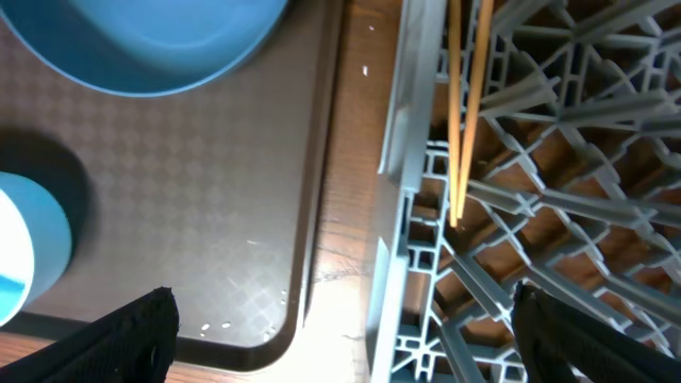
Q1. With x growing to the right, is centre_x minus the pale blue bowl at 140,48's x less than zero?
A1. no

Q2. Which direction, right or left, do you sweep the wooden chopstick at 476,92 to get it closer to the gripper, as the camera sees it?
A2. left

